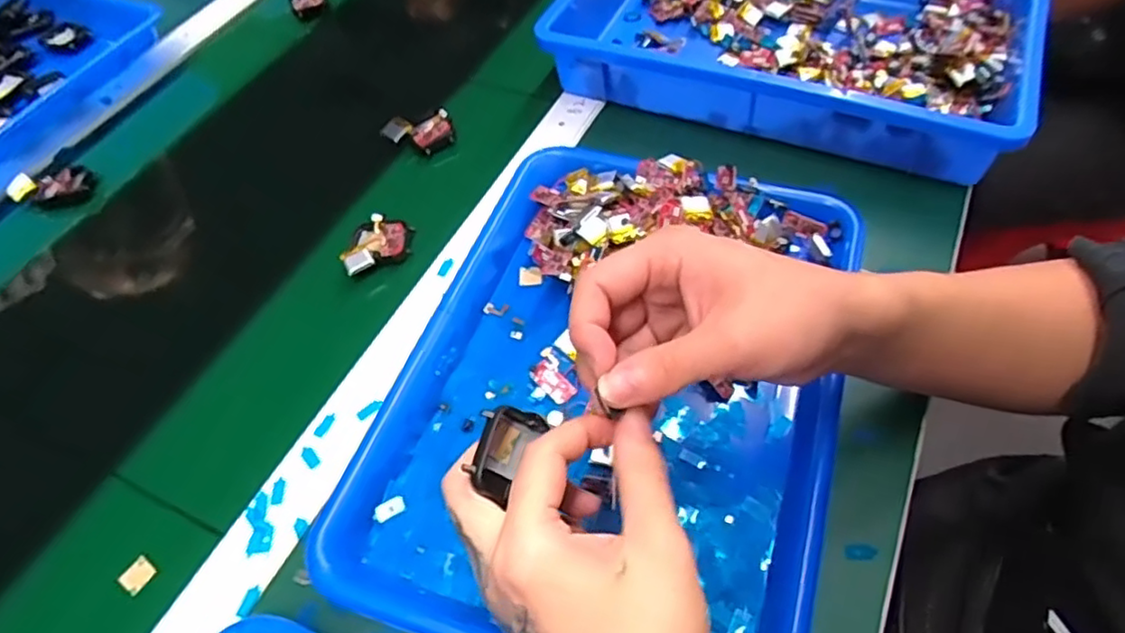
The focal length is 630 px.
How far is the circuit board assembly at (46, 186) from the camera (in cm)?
53.7
